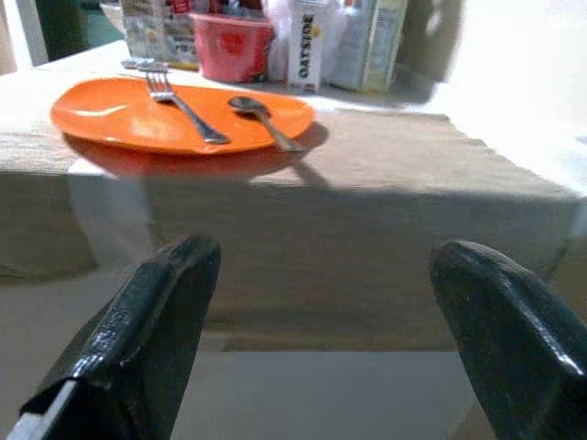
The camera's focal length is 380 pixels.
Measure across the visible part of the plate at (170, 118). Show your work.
Real size ≈ 21.1 cm
Edges: (52, 104), (302, 134)
Size in the image = sqrt((302 - 52)^2 + (134 - 104)^2) = 252 px
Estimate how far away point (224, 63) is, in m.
0.53
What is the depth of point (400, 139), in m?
0.38
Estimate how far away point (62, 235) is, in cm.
26.3
